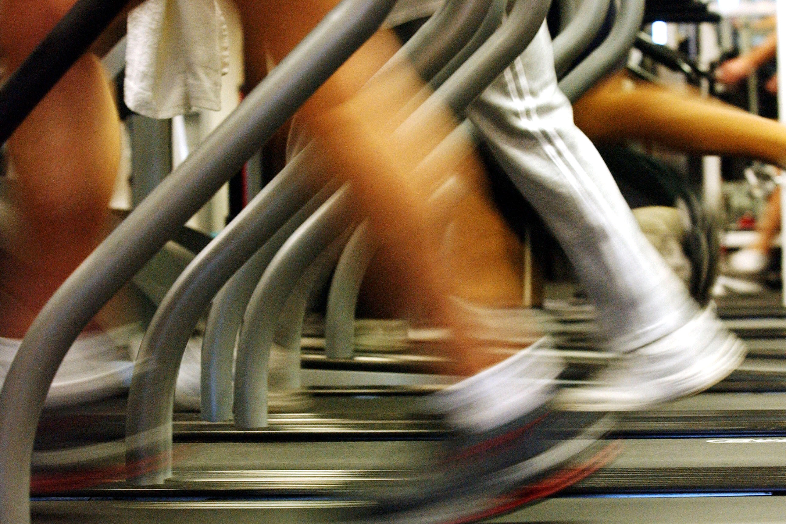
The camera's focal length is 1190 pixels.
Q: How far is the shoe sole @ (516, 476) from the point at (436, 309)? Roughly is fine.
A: 0.2 meters
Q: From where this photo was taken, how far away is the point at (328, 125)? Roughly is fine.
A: 1.4 meters
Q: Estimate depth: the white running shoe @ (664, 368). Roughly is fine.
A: 1.8 meters
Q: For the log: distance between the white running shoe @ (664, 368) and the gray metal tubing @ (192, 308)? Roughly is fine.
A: 0.7 meters
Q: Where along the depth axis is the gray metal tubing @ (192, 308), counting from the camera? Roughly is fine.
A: 1.6 meters
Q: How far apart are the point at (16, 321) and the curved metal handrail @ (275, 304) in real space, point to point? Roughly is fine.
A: 0.4 meters
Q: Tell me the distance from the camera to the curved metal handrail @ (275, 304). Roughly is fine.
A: 1.8 meters
